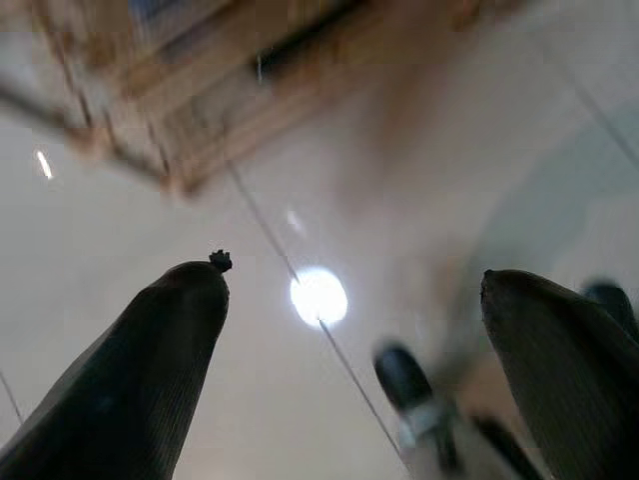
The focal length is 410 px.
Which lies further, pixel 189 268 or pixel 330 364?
pixel 330 364

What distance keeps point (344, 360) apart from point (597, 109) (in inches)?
24.04

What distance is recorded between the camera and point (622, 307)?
23.43 inches

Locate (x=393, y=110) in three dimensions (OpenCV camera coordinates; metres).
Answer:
(0.138, -0.250, 0.790)

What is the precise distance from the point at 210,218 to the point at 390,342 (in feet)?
1.229

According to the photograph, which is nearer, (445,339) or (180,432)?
(180,432)

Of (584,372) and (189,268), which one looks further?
(189,268)

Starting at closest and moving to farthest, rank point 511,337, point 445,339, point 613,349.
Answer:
point 613,349, point 511,337, point 445,339

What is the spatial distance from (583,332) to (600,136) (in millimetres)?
781

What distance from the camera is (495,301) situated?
0.310 feet

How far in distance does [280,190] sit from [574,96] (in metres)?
0.548

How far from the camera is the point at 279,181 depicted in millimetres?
714

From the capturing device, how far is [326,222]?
704 millimetres

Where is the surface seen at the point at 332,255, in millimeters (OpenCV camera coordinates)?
(17, 28, 697)

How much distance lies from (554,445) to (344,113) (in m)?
0.735

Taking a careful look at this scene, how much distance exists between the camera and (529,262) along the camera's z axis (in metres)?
0.665

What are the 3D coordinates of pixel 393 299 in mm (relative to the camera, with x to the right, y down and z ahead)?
(117, 100, 674)

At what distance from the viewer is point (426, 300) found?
666mm

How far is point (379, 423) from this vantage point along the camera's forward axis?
0.663m

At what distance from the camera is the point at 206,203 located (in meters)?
0.716

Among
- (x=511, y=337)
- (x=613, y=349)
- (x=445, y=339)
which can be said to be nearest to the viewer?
(x=613, y=349)

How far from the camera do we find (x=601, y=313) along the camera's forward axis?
7.2 centimetres

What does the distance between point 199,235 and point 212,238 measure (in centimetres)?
2.4
